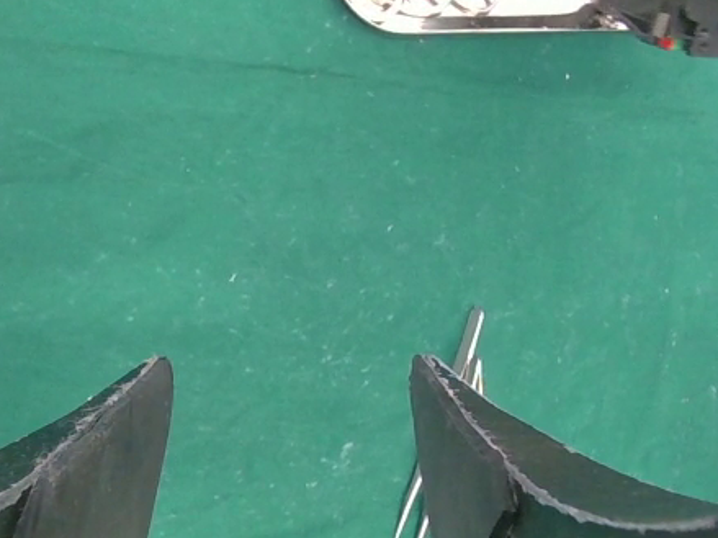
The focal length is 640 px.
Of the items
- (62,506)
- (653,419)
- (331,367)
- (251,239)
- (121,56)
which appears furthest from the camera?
(653,419)

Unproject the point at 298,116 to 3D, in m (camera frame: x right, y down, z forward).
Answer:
(-0.029, -0.071, 0.297)

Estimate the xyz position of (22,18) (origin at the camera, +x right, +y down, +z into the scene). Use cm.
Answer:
(-13.9, -10.3, 25.3)

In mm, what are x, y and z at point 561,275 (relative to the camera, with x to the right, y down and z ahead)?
(111, 3, 356)

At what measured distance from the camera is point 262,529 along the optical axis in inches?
12.47

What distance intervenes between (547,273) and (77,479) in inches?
11.91

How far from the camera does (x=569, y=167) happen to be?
34.9 centimetres

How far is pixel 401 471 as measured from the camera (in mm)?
339

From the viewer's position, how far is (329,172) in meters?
0.30

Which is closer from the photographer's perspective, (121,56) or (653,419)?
(121,56)

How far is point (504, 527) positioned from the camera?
3.10 inches

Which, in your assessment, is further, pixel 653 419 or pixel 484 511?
pixel 653 419

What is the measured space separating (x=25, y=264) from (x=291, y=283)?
11.8 cm

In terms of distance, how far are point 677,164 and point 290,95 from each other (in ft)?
0.76

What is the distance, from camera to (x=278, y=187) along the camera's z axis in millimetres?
298

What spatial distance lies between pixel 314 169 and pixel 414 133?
5.4cm

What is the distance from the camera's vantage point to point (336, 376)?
0.32m

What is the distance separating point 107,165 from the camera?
0.892 feet

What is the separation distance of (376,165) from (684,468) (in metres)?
0.28

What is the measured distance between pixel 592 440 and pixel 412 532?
0.392 ft

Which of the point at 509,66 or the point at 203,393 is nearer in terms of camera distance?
the point at 203,393

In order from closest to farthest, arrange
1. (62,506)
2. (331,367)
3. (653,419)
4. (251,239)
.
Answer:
1. (62,506)
2. (251,239)
3. (331,367)
4. (653,419)

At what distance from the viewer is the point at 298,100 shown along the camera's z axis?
296 mm
